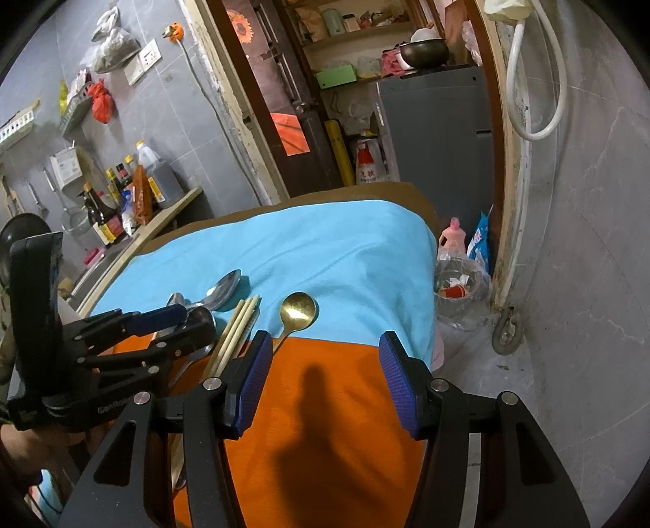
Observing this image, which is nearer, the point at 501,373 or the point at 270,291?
the point at 270,291

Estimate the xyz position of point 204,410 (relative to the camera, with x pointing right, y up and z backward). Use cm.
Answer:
(-3.7, -4.4, -6.3)

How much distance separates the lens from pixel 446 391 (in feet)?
0.234

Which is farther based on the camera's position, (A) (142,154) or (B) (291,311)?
(A) (142,154)

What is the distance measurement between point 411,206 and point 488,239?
0.810 metres

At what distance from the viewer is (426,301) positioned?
0.185 m

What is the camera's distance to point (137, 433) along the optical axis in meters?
0.046

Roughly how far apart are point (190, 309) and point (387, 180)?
5.032 ft

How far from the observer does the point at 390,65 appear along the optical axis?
1.038m

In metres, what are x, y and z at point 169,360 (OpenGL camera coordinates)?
(-0.099, -0.058, -0.132)

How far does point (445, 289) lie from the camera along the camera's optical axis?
911 mm

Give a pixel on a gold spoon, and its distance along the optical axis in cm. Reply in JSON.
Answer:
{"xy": [299, 311], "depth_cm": 17.7}

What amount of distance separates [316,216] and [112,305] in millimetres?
350

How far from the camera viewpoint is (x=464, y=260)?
896 millimetres

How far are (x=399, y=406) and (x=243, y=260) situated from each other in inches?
7.98

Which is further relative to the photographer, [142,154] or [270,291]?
[142,154]

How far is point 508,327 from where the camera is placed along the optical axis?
74.6 cm

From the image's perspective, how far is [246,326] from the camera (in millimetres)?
190
